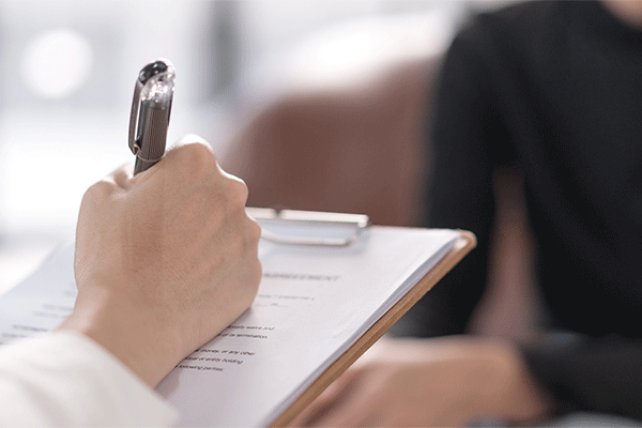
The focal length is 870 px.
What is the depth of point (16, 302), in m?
0.440
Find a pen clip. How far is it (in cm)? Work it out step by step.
Location: (143, 82)
Endpoints: (136, 155), (162, 59)
Apparent size = sqrt((162 - 136)**2 + (155 - 59)**2) = 99 px
Real size ~ 4.3 cm
Distance = focal length * real size / apparent size = 870 * 4.3 / 99 = 37.8 cm
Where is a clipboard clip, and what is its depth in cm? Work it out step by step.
Location: (308, 227)
Endpoints: (247, 213), (367, 226)
Apparent size = sqrt((367 - 247)**2 + (226 - 213)**2) = 121 px
Real size ~ 6.8 cm
Distance = focal length * real size / apparent size = 870 * 6.8 / 121 = 48.9 cm
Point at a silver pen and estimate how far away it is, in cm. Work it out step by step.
Location: (151, 112)
Endpoints: (141, 171), (159, 59)
Apparent size = sqrt((159 - 141)**2 + (171 - 59)**2) = 113 px
Real size ~ 4.9 cm
Distance = focal length * real size / apparent size = 870 * 4.9 / 113 = 37.7 cm
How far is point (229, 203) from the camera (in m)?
0.400
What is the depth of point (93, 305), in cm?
34.9
